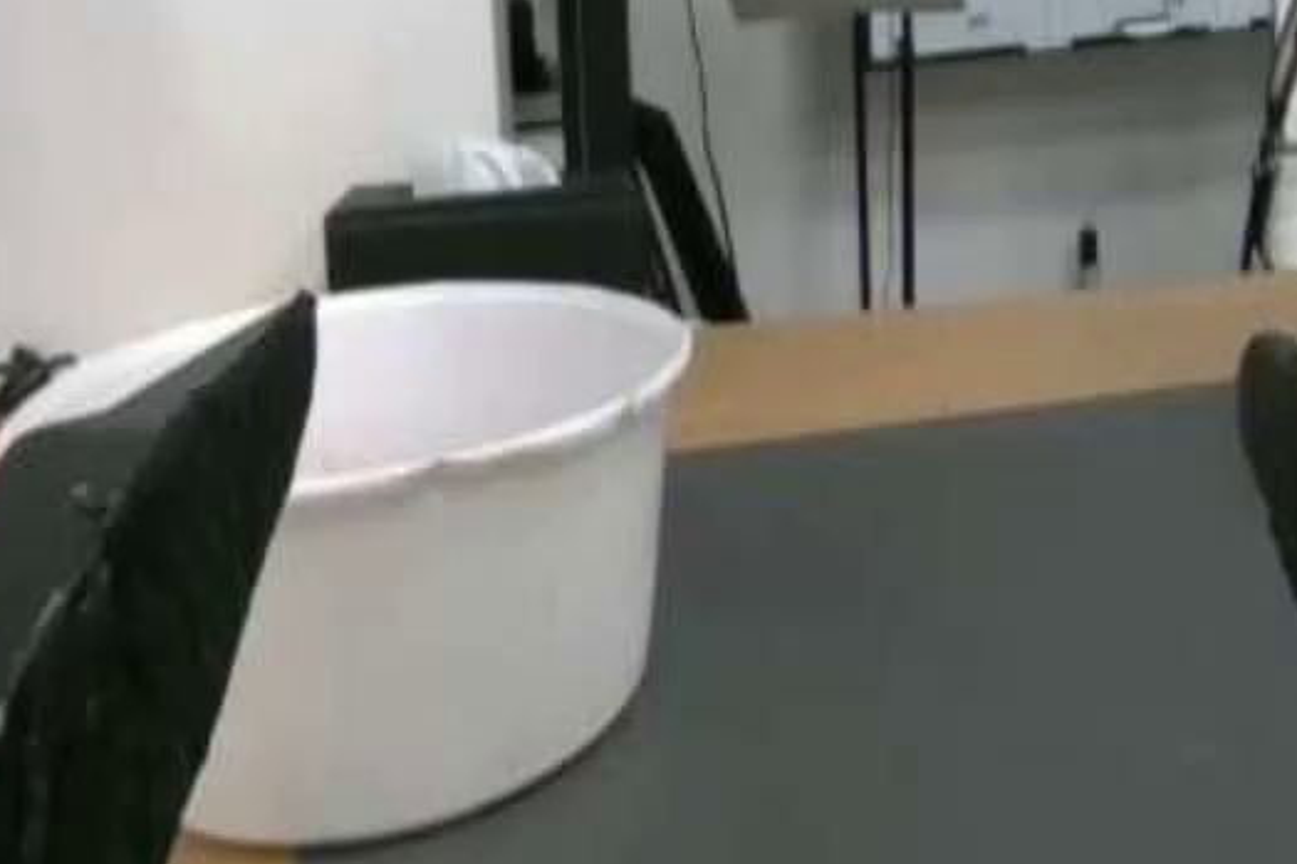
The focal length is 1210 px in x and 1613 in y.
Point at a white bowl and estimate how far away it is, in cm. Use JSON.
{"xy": [446, 637], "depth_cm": 34.7}
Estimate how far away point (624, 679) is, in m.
0.412
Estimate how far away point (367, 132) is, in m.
0.859
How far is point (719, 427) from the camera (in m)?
0.688
